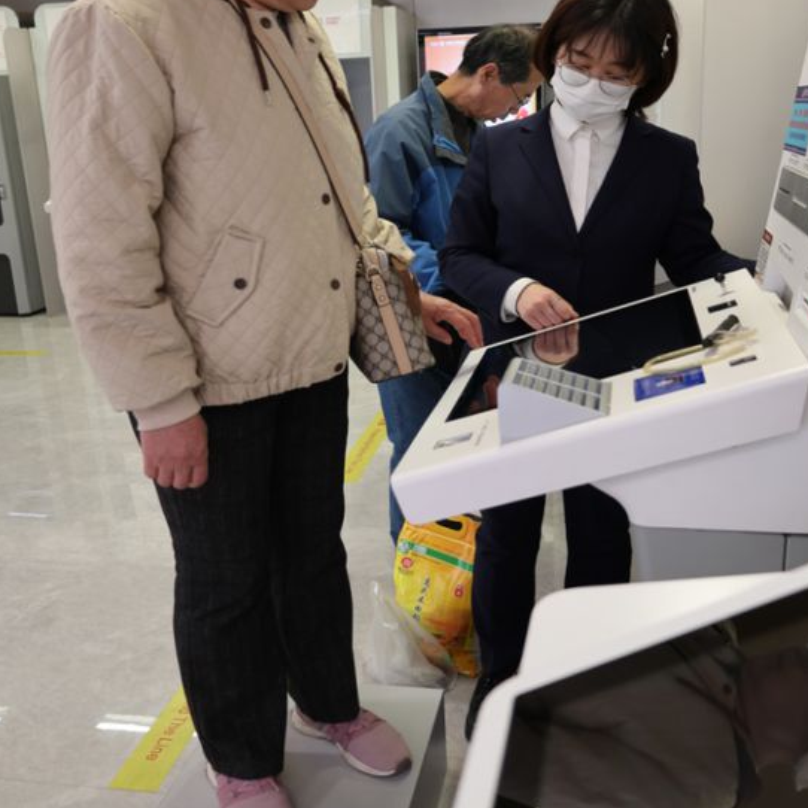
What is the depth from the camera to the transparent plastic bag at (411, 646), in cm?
226.0
